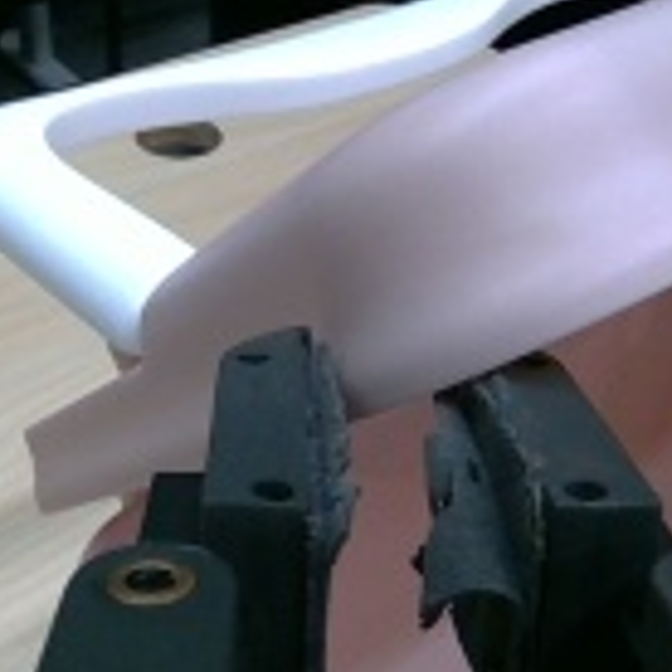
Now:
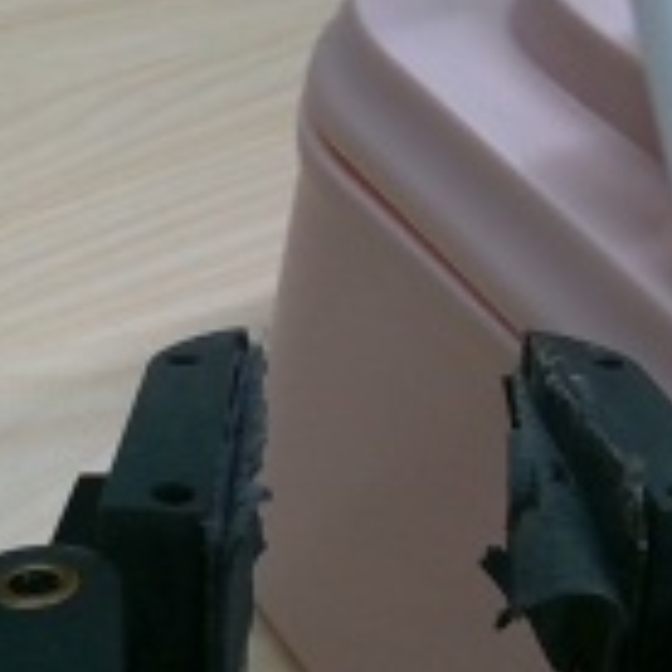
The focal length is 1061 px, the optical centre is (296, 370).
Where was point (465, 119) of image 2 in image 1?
hidden
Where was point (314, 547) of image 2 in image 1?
out of view
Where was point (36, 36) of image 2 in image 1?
out of view
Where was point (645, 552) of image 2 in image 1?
on the gripper
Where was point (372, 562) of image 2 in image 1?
out of view
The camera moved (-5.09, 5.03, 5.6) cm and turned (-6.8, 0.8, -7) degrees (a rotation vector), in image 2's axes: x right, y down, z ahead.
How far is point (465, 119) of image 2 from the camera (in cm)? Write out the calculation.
Same point in image 1: hidden, so can't triangulate
Estimated depth ~ 13.3 cm
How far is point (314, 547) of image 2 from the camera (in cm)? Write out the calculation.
Same point in image 1: out of view, so can't triangulate
Estimated depth ~ 20.6 cm
